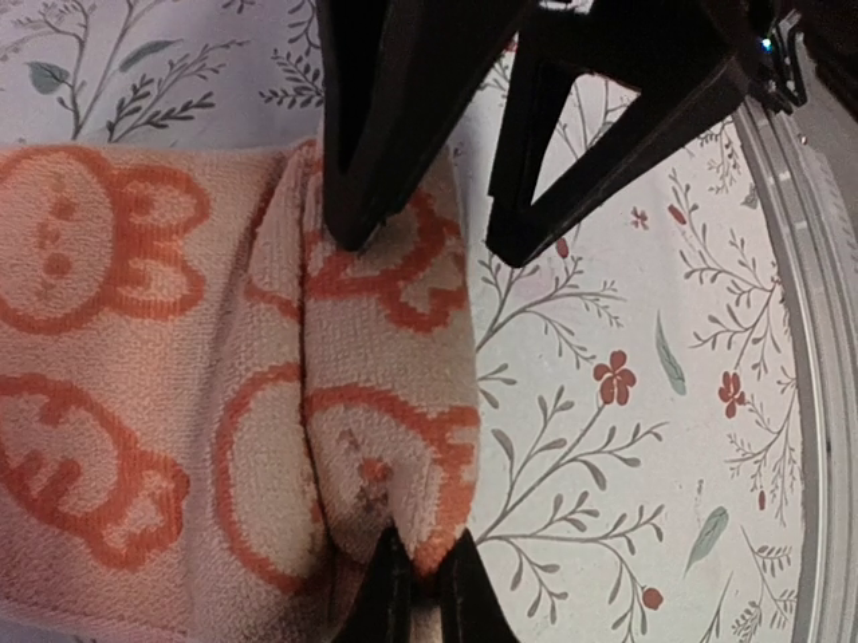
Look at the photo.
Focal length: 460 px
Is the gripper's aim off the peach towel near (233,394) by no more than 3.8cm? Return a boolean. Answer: false
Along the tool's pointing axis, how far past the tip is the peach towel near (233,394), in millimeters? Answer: 11mm
